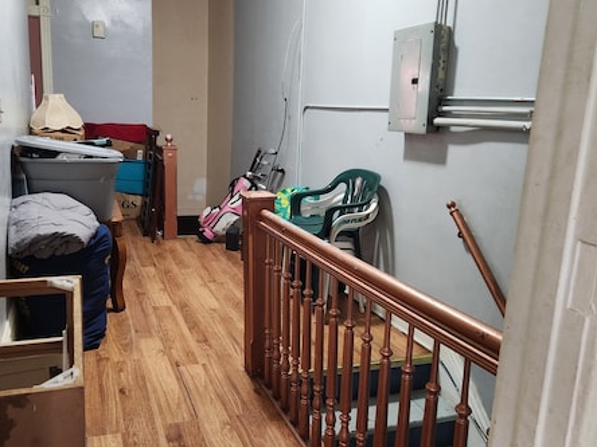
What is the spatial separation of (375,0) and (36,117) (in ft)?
7.64

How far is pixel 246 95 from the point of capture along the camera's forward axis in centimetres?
594

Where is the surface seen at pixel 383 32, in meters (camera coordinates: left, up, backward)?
(-0.50, 1.12, -3.34)

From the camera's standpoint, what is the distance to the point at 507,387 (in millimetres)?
756

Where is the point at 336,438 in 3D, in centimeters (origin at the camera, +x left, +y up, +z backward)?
(-15, -84, -221)

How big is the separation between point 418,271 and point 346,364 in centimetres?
141

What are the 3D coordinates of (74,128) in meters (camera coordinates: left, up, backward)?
(1.51, 0.64, -3.77)

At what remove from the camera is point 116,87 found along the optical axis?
559 cm

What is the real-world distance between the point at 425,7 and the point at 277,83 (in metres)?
2.27

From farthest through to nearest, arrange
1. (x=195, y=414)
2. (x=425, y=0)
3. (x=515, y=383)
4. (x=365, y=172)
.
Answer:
(x=365, y=172), (x=425, y=0), (x=195, y=414), (x=515, y=383)

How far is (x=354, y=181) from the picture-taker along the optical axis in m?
3.68

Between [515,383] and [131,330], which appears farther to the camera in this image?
[131,330]

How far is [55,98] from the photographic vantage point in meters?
3.80

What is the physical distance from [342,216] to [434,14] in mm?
1205

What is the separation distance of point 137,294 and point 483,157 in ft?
7.89

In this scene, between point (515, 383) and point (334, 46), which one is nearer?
point (515, 383)

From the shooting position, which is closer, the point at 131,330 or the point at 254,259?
the point at 254,259

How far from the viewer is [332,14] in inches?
156

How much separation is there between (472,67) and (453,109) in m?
0.22

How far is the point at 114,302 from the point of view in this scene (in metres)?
3.48

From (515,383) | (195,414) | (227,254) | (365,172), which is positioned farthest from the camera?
(227,254)

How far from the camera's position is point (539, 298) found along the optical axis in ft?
2.29

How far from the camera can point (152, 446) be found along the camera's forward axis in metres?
2.15
